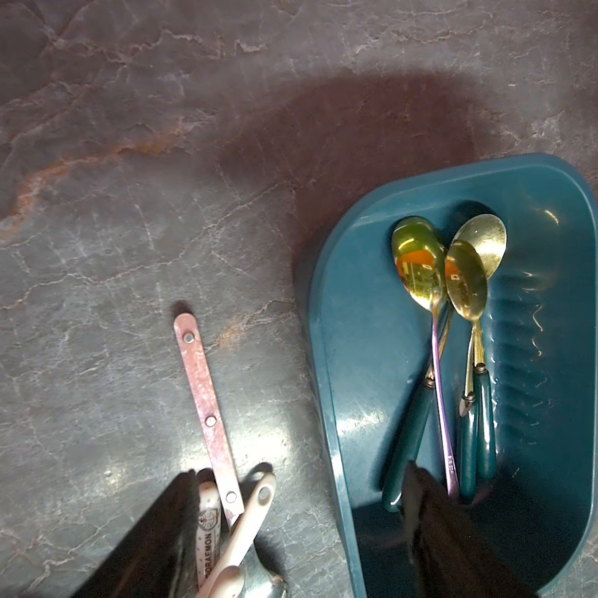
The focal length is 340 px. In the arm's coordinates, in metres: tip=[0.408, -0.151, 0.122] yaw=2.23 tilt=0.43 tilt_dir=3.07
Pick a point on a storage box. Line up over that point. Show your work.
Storage box: pixel (553, 363)
Spot straight below the gripper: (247, 361)
Error right in the picture ~ 0.190 m
Error up in the picture ~ -0.008 m
Picture right, in the arm's axes = (cos(yaw), sin(yaw)) = (cos(2.23), sin(2.23)) = (-0.612, 0.790)
Picture up, in the arm's axes = (-sin(yaw), cos(yaw)) = (-0.790, -0.612)
Move = error right * picture right + error up * picture up = 0.190 * (-0.612, 0.790) + (-0.008) * (-0.790, -0.612) = (-0.110, 0.155) m
New position = tip + move = (0.408, -0.151) + (-0.110, 0.155) = (0.298, 0.004) m
Distance to move = sqrt((-0.110)**2 + 0.155**2) = 0.190 m
Lined up to begin with (within 0.02 m)? 0.190 >= 0.02, so no
